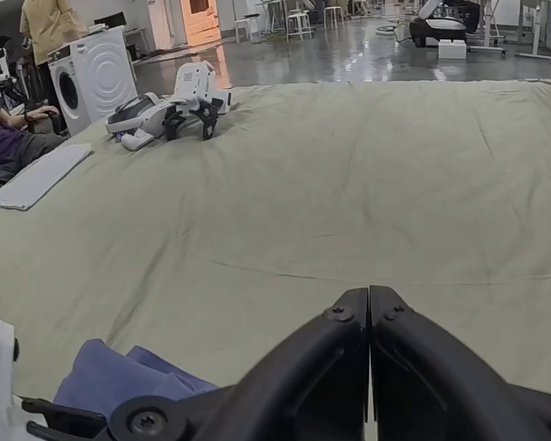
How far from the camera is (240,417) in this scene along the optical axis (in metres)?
0.06

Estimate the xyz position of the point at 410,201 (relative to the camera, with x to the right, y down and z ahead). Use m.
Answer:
(0.193, -0.024, 0.428)

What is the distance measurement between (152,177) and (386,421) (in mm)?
667

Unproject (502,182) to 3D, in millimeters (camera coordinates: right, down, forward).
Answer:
(347, -48, 399)

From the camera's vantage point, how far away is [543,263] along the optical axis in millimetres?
277

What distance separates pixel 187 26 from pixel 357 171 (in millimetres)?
7507

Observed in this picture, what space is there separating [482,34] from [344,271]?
4456 mm

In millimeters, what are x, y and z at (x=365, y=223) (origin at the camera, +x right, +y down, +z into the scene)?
(120, 6, 419)

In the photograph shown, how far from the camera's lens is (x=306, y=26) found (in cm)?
486.3

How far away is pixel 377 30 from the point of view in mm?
4295

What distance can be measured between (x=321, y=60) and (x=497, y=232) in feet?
11.51

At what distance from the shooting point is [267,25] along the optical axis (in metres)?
5.69

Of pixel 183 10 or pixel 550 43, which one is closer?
pixel 550 43

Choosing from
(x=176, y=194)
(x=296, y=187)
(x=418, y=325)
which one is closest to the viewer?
(x=418, y=325)

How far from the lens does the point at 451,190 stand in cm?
42.1

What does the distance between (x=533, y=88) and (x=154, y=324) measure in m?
1.03

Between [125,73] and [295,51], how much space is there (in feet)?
8.20

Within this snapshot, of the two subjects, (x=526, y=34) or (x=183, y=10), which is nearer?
(x=526, y=34)

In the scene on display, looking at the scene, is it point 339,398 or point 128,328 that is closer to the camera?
point 339,398

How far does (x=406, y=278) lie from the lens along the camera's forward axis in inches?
13.18

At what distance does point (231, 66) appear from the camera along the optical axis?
3.97m

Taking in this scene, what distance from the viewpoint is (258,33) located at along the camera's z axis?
18.446 feet

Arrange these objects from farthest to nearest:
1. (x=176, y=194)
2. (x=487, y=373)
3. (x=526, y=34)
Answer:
(x=526, y=34) > (x=176, y=194) > (x=487, y=373)
